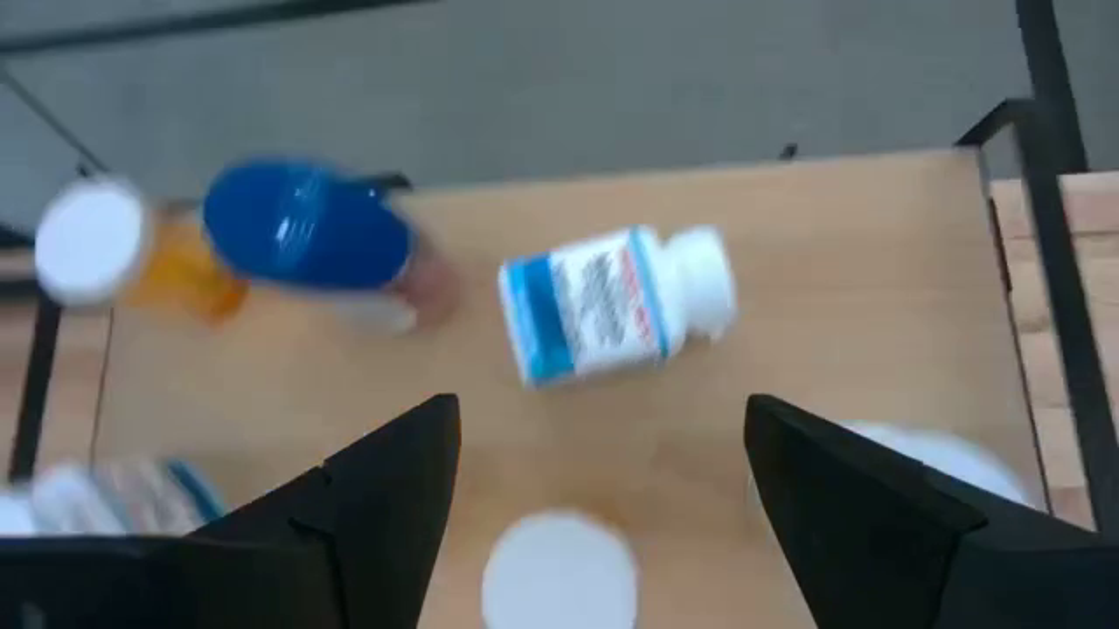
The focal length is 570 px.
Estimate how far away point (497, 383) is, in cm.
24.6
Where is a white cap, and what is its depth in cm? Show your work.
Pixel: (95, 228)
Edges: (94, 179), (94, 303)
Span in pixels = 303 - 179 = 124 px
Real span ~ 5.0 cm
Depth = focal length * real span / span in pixels = 570 * 5.0 / 124 = 23.0 cm
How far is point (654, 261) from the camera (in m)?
0.21
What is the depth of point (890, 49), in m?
1.31
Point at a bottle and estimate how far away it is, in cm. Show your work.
Pixel: (607, 297)
Edges: (507, 328), (731, 273)
Span in pixels = sqrt((731 - 507)**2 + (328 - 273)**2) = 231 px
Real span ~ 8.4 cm
Depth = focal length * real span / span in pixels = 570 * 8.4 / 231 = 20.7 cm
